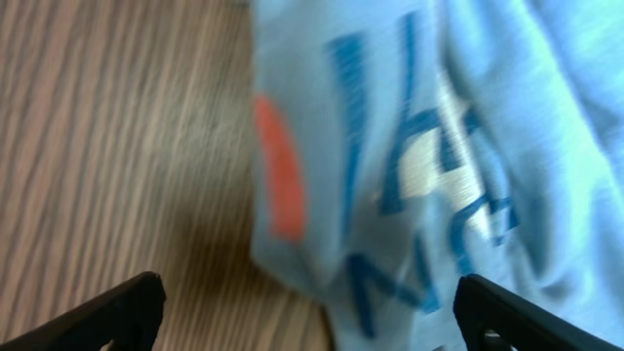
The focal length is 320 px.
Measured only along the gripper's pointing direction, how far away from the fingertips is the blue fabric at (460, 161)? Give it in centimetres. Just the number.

2.7

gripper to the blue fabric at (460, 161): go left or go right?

right

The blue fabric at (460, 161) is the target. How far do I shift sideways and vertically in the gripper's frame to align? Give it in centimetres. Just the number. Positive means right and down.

[5.1, -3.1]

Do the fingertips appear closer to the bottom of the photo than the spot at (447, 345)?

no

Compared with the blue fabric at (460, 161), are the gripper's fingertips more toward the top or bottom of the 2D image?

bottom

